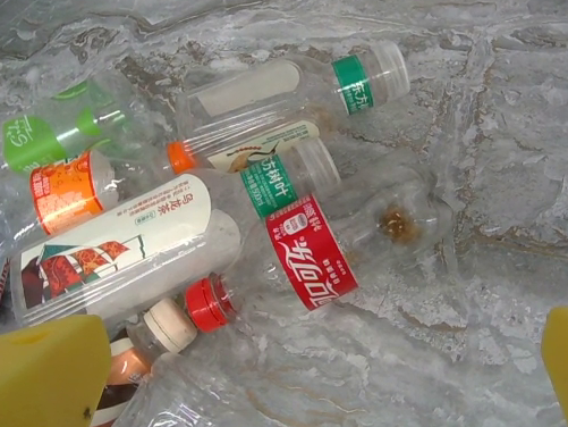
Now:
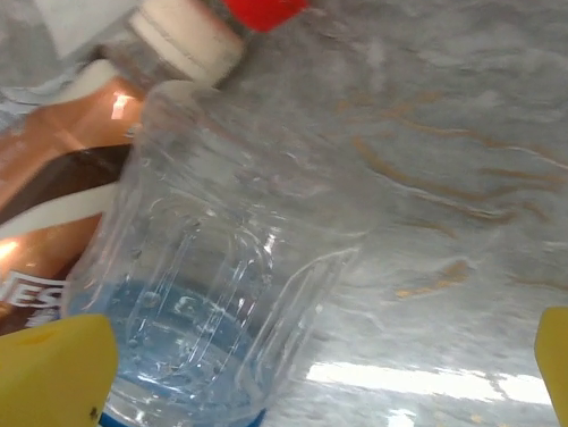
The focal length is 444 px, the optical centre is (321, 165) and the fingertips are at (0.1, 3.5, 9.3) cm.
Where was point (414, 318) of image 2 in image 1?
out of view
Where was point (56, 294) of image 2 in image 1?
out of view
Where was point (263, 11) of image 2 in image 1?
[208, 324]
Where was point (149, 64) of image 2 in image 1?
[148, 340]
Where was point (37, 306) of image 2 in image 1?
out of view
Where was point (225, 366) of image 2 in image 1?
out of view
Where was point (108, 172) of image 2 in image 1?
[114, 397]
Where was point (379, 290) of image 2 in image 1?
out of view
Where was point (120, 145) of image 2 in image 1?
[124, 385]
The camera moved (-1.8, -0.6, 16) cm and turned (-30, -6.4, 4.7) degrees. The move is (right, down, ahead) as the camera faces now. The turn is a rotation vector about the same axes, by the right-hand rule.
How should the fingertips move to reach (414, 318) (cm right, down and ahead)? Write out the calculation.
Same point in image 1: out of view, so can't triangulate
Depth by eye ≈ 13.5 cm
Right of the camera = (x - centre x) * depth / focal length = (414 - 321) * 13.5 / 444 = 2.8 cm
Down from the camera = (y - centre y) * depth / focal length = (318 - 165) * 13.5 / 444 = 4.7 cm
From the fingertips = (right, down, depth) - fingertips = (2.8, 4.7, 13.5) - (0.1, 3.5, 9.3) = (2.7, 1.2, 4.2) cm
Is that point where the fingertips would close? no
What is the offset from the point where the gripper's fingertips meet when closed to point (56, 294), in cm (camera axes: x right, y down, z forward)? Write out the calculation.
Same point in image 1: out of view, so can't triangulate
Depth by eye ≈ 13.5 cm
Right of the camera ≈ -8.2 cm
Down from the camera ≈ 4.0 cm
From the fingertips = (right, down, depth) - fingertips = (-8.2, 4.0, 13.5) - (0.1, 3.5, 9.3) = (-8.3, 0.5, 4.2) cm
Is that point where the fingertips would close? no
